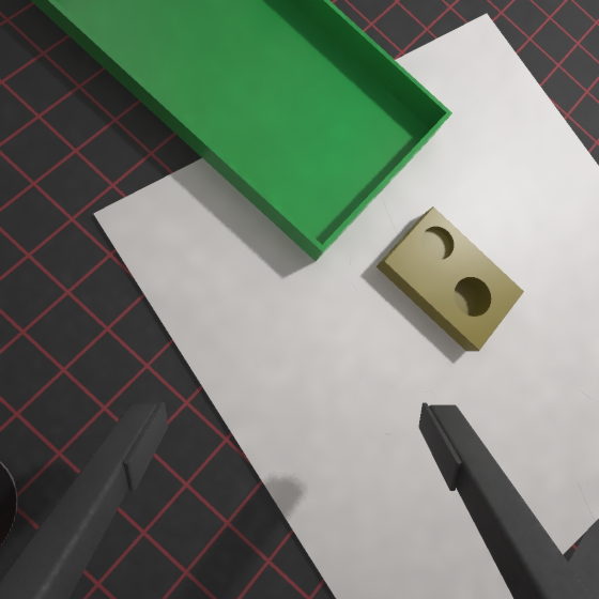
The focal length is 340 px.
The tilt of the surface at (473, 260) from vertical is 90 degrees.
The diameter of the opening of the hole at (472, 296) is 2 centimeters.
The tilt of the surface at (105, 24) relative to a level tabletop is 0 degrees.
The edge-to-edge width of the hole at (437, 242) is 2 centimeters.
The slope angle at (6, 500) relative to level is 90 degrees.
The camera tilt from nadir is 12 degrees.
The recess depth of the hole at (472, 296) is 1 centimeter.
